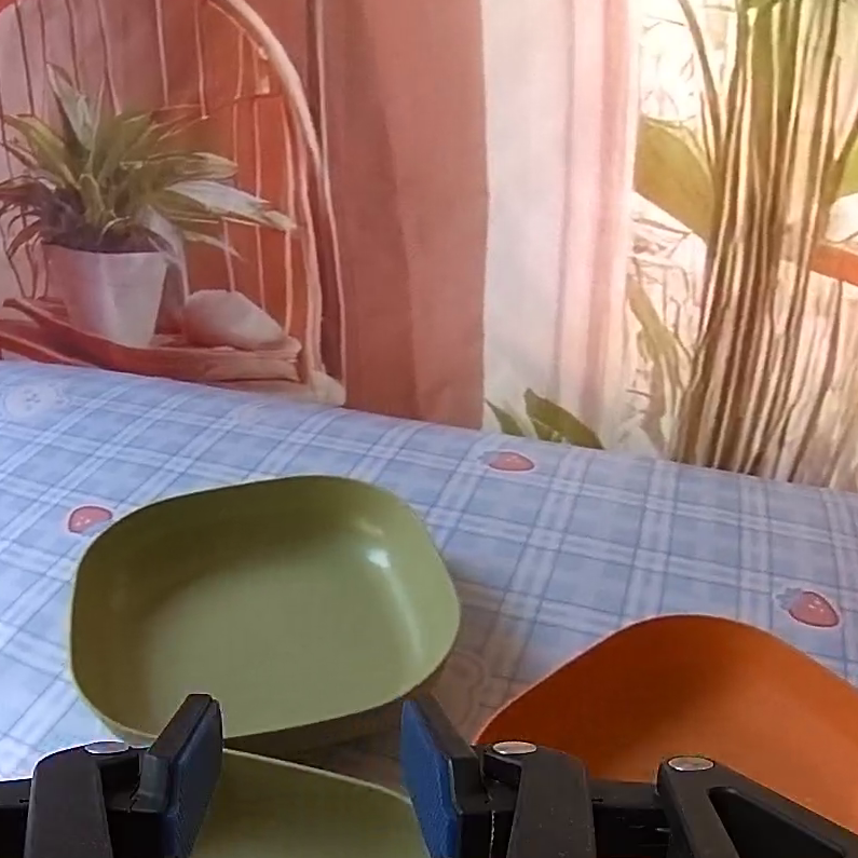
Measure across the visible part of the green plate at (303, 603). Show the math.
Real size ≈ 14.7 cm
Edges: (70, 651), (452, 585)
Size in pixels = √((452 - 70)² + (651 - 585)²) = 388 px
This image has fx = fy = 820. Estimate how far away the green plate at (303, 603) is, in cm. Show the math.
Distance = focal length · real size / size in pixels = 820 · 14.7 / 388 = 31.1 cm
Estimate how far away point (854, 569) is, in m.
0.33
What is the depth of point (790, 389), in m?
0.44
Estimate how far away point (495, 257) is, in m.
0.50
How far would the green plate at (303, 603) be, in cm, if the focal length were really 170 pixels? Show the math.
Distance = focal length · real size / size in pixels = 170 · 14.7 / 388 = 6.4 cm
